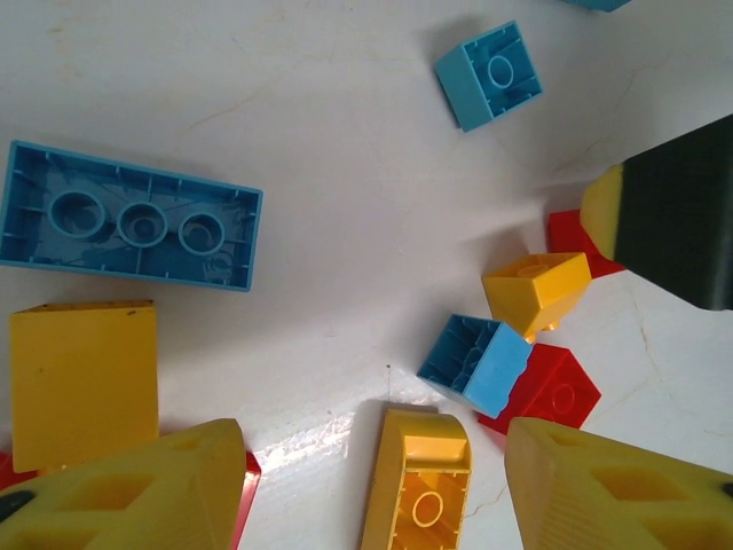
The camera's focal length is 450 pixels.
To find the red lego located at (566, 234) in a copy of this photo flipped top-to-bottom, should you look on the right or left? right
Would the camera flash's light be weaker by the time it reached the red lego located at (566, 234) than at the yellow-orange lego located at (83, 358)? yes
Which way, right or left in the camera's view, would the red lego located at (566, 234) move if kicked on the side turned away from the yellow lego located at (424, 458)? left
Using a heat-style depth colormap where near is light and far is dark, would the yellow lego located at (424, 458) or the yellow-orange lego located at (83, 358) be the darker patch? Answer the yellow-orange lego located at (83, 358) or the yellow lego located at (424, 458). the yellow lego
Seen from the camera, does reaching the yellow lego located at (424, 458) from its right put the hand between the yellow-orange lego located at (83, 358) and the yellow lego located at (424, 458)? no
